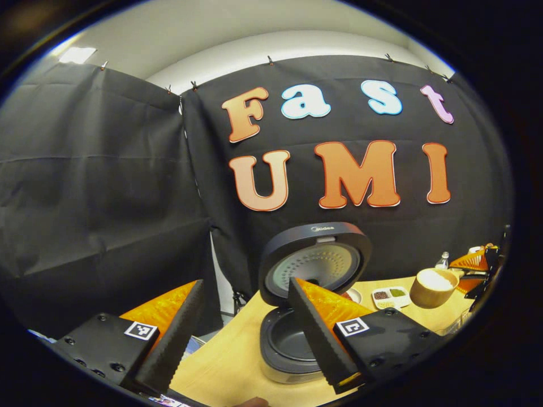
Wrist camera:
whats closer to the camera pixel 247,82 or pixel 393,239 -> pixel 393,239
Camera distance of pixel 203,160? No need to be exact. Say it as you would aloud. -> nine hundred sixty-seven millimetres
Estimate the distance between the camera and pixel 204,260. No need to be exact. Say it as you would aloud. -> nine hundred eighty millimetres
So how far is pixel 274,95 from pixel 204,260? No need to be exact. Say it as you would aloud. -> one thousand one hundred twenty-six millimetres
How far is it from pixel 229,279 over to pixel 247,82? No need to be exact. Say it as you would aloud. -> one thousand four hundred fourteen millimetres
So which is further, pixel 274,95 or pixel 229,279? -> pixel 229,279
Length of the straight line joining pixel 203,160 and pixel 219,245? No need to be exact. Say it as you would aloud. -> five hundred ninety-five millimetres
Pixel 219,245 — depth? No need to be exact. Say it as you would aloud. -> one thousand sixty-seven millimetres
